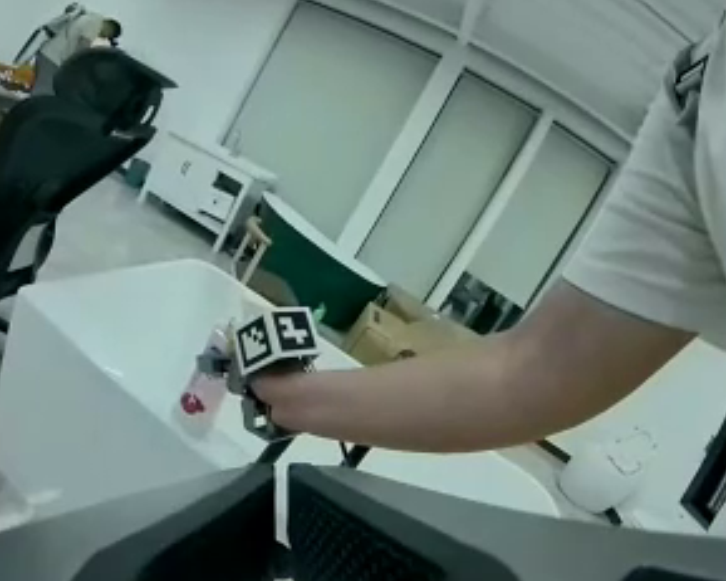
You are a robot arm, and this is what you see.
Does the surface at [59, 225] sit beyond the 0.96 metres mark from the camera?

yes

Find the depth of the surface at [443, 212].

3.44 metres

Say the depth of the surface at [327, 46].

3.25 metres

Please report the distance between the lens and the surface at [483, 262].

3.48 metres

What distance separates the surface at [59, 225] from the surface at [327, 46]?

2.84 metres

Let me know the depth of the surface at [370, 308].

2.48 metres

